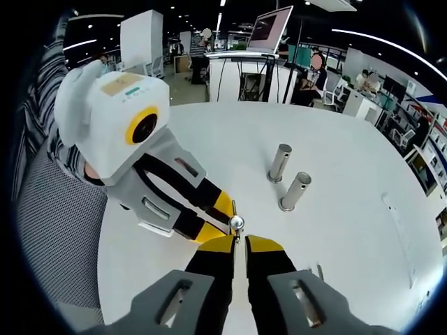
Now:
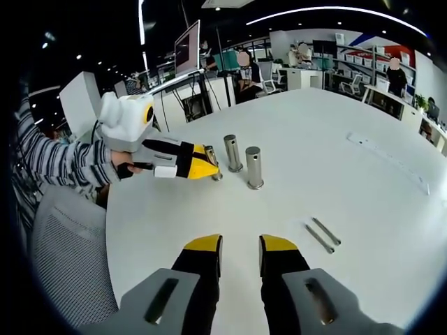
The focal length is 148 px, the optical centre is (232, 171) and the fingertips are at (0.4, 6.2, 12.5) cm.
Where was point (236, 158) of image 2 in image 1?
[280, 169]
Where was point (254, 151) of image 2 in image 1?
[304, 180]
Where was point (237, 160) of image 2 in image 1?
[280, 172]
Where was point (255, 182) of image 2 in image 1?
[287, 204]
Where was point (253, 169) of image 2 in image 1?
[294, 194]
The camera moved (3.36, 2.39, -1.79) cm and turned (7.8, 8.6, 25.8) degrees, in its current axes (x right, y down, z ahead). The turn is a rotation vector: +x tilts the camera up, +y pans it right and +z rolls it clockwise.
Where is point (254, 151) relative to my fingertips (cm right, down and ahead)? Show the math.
In image 1: (304, 180)
Lens distortion: too large to triangulate
Depth by eye: about 18.6 cm
Right of the camera = (x - centre x) * depth / focal length = (254 - 232) * 18.6 / 148 = 2.8 cm
Down from the camera = (y - centre y) * depth / focal length = (151 - 171) * 18.6 / 148 = -2.5 cm
From the fingertips = (right, down, depth) - fingertips = (2.8, -2.5, 18.6) - (0.4, 6.2, 12.5) = (2.4, -8.7, 6.1) cm
Would the fingertips close on that exact spot? no
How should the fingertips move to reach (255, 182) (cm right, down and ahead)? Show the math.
In image 1: (287, 204)
Lens distortion: too large to triangulate
Depth by eye: about 21.5 cm
Right of the camera = (x - centre x) * depth / focal length = (255 - 232) * 21.5 / 148 = 3.3 cm
Down from the camera = (y - centre y) * depth / focal length = (182 - 171) * 21.5 / 148 = 1.6 cm
From the fingertips = (right, down, depth) - fingertips = (3.3, 1.6, 21.5) - (0.4, 6.2, 12.5) = (2.9, -4.6, 9.0) cm
Would the fingertips close on that exact spot? no
